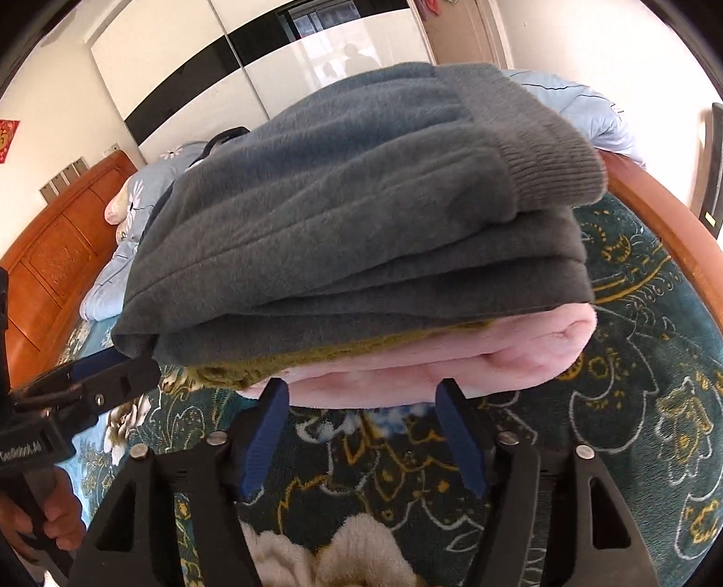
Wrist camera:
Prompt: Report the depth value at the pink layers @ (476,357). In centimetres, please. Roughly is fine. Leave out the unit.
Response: 16

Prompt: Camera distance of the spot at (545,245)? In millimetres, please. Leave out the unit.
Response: 82

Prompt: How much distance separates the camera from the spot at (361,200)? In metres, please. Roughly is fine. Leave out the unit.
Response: 0.09

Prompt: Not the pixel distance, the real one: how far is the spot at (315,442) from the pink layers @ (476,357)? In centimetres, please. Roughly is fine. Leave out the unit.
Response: 13

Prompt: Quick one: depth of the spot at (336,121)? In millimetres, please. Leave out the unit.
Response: 120

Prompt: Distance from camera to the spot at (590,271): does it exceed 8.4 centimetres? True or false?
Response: True

